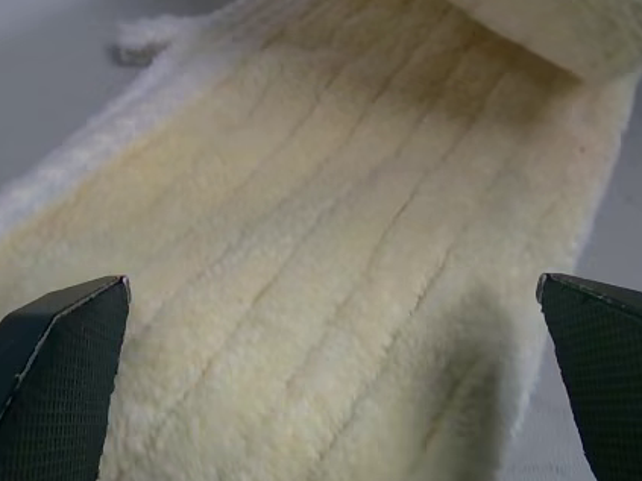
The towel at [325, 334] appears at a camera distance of 10.7 centimeters.
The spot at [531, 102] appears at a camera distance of 15.7 centimeters.
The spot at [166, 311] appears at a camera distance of 10.4 centimeters.
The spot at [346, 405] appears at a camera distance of 10.0 centimeters.
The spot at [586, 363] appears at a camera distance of 9.1 centimeters.
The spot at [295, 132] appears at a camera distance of 14.0 centimeters.
